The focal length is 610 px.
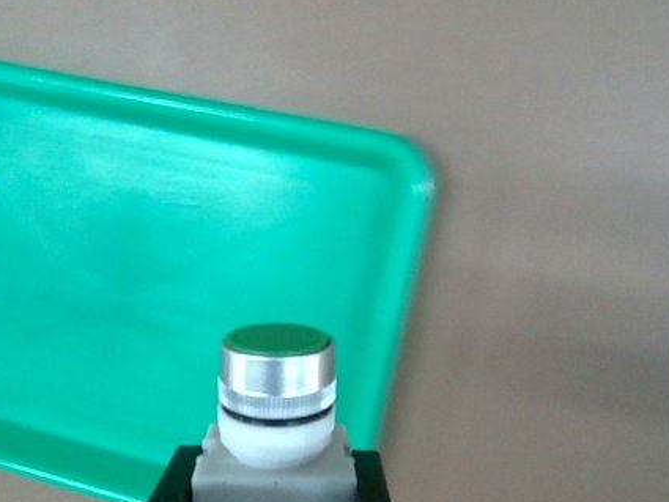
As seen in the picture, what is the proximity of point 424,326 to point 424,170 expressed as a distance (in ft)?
0.298

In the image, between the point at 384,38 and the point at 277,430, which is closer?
the point at 277,430

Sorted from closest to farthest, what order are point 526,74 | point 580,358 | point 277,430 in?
point 277,430 < point 526,74 < point 580,358

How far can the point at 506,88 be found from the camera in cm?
32.0

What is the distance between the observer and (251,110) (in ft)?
1.043

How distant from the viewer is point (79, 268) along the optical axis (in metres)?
0.372

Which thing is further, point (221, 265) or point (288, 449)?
point (221, 265)

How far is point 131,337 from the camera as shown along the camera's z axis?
0.375 meters

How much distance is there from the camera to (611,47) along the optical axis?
310 mm

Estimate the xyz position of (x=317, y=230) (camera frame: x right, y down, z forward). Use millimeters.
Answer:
(-10, -11, 347)

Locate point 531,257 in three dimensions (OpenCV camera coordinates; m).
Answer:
(0.106, 0.004, 0.333)

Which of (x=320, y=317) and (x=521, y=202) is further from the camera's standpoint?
(x=320, y=317)

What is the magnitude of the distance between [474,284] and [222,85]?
17.7 centimetres

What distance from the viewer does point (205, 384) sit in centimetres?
37.3

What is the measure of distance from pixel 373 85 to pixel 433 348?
149mm

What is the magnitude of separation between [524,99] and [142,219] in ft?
0.736

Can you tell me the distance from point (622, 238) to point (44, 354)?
1.158 ft

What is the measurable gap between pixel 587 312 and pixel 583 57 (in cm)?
13.3

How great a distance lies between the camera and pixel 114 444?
0.390 metres

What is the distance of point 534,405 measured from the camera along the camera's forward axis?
1.135ft

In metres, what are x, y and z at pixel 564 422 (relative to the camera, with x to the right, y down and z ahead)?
(0.130, 0.098, 0.345)

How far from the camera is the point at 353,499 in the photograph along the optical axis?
0.131 metres

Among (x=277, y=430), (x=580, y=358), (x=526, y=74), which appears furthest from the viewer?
(x=580, y=358)
